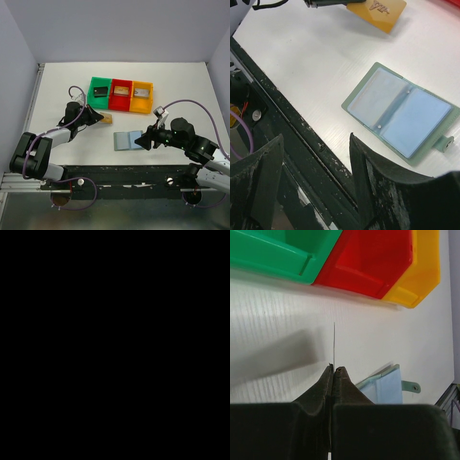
Measured from the fingertips, the golden-tan credit card near (378, 12) is 260 mm away.
